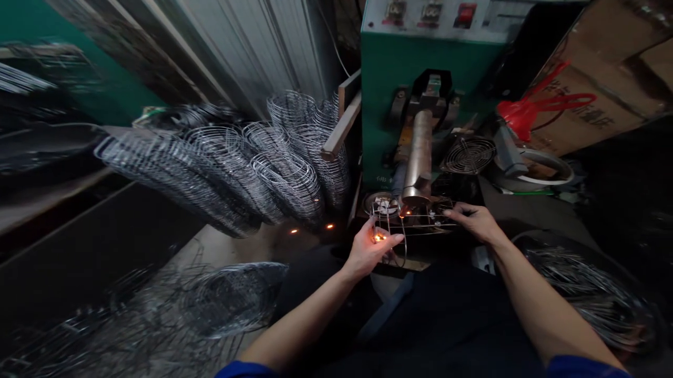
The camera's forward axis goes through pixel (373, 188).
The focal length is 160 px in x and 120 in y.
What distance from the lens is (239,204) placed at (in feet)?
2.760

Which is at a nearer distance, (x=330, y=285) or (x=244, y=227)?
(x=330, y=285)

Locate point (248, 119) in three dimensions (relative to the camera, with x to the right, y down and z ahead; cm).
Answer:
(-94.8, -69.5, 125.0)

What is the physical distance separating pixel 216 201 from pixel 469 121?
3.481ft

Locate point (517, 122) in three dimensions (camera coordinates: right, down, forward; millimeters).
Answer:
(404, -245, 462)

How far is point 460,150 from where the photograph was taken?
1.610 feet

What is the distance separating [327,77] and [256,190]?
0.888m

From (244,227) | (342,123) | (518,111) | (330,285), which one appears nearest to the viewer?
(330,285)

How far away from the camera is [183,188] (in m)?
0.585

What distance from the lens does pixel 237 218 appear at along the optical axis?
34.84 inches

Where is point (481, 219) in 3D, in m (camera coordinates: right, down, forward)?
(0.214, 0.082, 0.326)

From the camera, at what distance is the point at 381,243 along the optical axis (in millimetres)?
305

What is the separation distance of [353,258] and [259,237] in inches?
37.83

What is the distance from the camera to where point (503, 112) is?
0.459 metres

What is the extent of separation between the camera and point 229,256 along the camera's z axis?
0.922 m

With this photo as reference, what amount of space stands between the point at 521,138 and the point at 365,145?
0.480 metres

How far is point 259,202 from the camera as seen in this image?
787 millimetres

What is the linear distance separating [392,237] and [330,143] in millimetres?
289

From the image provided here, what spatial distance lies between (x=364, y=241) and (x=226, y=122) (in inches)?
57.21

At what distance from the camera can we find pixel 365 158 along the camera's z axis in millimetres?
686

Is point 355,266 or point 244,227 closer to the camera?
point 355,266

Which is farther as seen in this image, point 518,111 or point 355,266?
point 518,111

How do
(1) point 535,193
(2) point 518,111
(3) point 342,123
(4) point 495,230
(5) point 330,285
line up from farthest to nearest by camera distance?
1. (1) point 535,193
2. (2) point 518,111
3. (3) point 342,123
4. (4) point 495,230
5. (5) point 330,285
